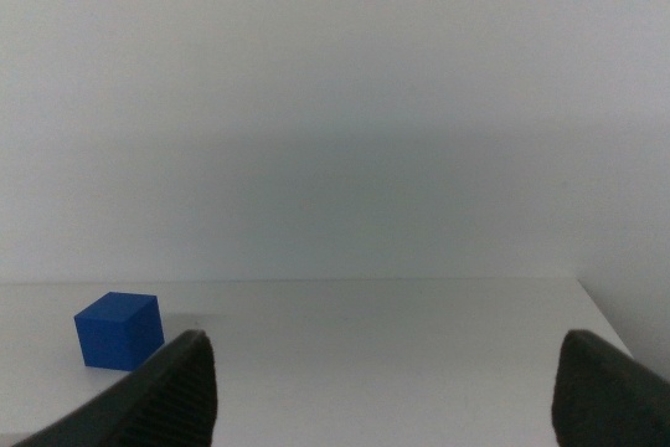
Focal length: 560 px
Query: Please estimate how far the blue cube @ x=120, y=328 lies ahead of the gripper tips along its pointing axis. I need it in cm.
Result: 32.0 centimeters
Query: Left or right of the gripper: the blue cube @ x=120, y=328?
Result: left
